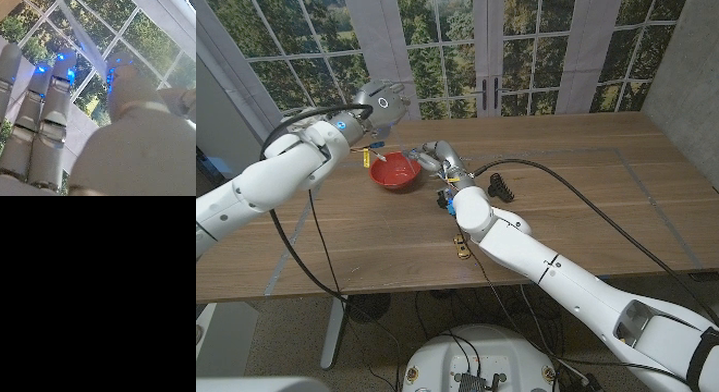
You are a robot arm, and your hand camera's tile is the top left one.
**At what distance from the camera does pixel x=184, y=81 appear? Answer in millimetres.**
833 millimetres

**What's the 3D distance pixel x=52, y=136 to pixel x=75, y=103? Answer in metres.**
0.529 metres

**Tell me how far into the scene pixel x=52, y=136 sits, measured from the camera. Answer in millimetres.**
115 millimetres

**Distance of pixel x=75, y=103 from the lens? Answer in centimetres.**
64.3 centimetres

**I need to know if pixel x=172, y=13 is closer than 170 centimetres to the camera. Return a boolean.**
true

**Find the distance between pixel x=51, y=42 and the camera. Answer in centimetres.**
64.4 centimetres

